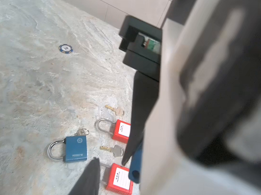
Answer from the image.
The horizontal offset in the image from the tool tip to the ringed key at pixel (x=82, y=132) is 9.4 cm left.
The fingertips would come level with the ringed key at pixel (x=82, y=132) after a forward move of 19.5 cm.
